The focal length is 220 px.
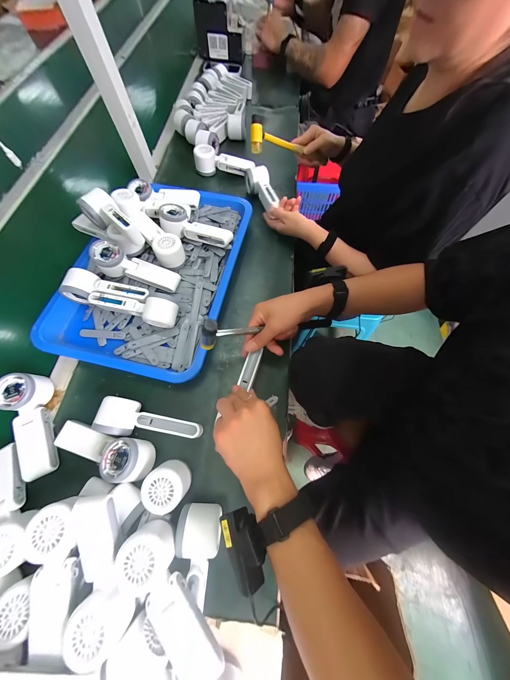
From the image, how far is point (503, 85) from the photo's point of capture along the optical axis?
0.306 m

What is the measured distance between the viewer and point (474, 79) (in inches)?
13.14

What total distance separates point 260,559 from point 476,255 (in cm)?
45.5

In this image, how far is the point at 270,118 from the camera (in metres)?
0.807

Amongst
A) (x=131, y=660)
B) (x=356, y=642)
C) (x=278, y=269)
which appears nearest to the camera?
(x=356, y=642)

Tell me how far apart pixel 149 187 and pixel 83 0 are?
0.891 ft

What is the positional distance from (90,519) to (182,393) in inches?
7.80

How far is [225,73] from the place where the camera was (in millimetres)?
833

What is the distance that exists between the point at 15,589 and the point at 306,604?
359 mm

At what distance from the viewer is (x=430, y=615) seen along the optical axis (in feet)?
2.944

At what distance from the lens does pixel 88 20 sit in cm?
40.6

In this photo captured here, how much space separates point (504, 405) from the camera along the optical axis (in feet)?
0.747

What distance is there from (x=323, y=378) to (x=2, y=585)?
51.7cm

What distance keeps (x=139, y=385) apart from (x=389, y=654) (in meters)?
0.445

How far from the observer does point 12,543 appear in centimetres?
28.8

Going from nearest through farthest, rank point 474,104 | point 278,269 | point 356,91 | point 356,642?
point 356,642 → point 474,104 → point 278,269 → point 356,91

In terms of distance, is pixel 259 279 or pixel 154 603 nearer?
pixel 154 603

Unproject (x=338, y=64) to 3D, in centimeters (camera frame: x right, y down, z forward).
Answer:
(30.2, -99.7, 81.3)

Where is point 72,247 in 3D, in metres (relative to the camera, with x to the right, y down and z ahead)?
(-0.685, -0.348, 0.842)

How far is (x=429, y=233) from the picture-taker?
1.362 feet

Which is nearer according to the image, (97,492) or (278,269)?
(97,492)

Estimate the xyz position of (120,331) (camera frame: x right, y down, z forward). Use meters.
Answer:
(-0.264, -0.016, 0.442)

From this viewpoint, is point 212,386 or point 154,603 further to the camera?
point 212,386
